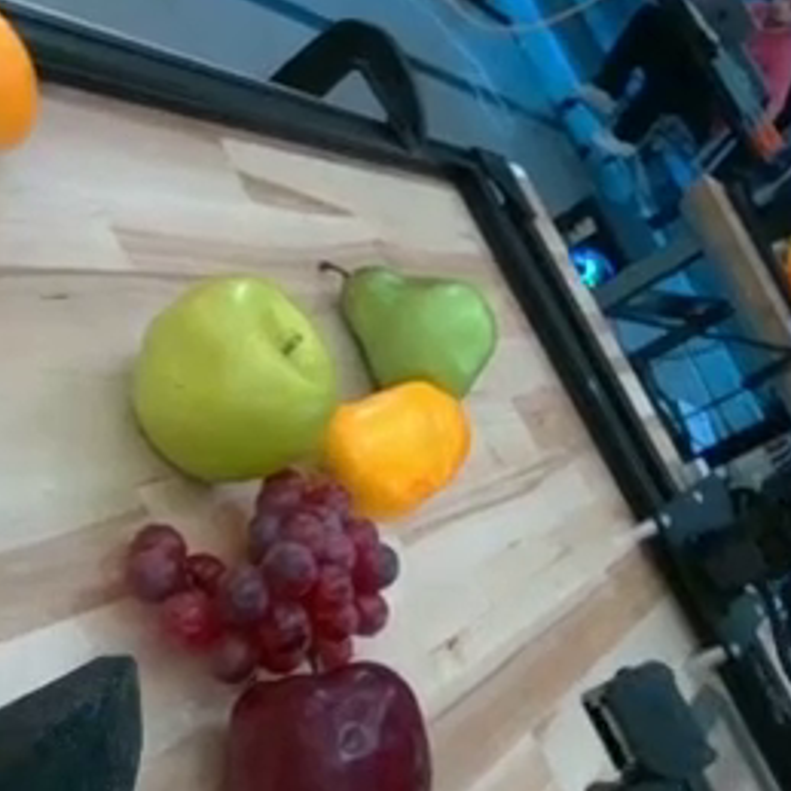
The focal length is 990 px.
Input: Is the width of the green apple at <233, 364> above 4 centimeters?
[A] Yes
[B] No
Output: [A]
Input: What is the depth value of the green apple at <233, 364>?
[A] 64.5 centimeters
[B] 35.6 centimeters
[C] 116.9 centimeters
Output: [B]
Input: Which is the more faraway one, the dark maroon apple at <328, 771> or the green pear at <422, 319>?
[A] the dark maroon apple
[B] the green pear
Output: [B]
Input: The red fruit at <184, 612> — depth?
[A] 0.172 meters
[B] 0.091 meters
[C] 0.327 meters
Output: [C]
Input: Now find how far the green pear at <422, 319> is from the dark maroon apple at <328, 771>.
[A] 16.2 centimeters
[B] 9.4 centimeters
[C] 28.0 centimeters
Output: [C]
